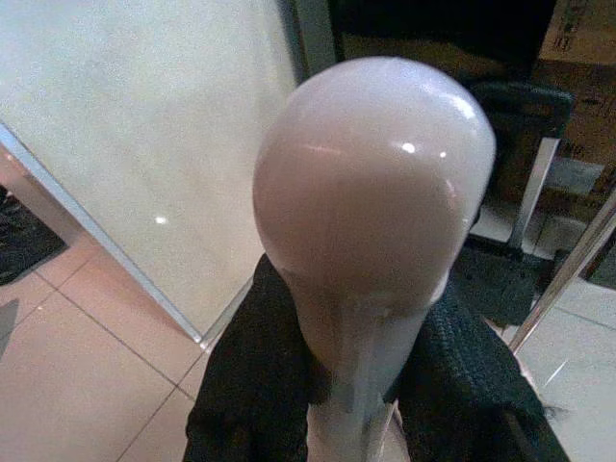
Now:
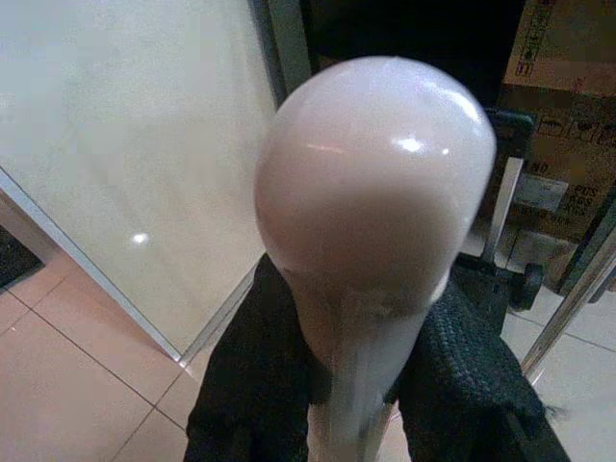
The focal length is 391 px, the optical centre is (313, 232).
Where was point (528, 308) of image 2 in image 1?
[556, 296]
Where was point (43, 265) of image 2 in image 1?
[68, 246]
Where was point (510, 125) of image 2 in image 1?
[546, 103]
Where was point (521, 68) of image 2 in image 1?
[559, 43]
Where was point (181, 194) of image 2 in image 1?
[202, 176]
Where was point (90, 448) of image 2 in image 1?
[115, 424]
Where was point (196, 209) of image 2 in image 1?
[217, 191]
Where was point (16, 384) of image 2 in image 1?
[44, 361]
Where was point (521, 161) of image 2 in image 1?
[556, 141]
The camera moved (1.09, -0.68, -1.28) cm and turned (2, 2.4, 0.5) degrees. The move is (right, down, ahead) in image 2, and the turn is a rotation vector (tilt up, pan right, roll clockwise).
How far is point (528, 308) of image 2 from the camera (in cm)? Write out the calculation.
In image 1: (556, 296)
Lens distortion: small
Corrected for the turn = (556, 296) rotated by (-2, -2.4, -0.5) degrees = (536, 306)
Disparity in x = 536 - 528 = 8 px, too small to triangulate
Depth by eye: about 82.1 cm
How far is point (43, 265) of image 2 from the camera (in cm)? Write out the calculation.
In image 1: (68, 246)
Lens distortion: small
Corrected for the turn = (68, 246) rotated by (-2, -2.4, -0.5) degrees = (44, 263)
Disparity in y = 263 - 265 = -2 px, too small to triangulate
Depth by eye: about 113.8 cm
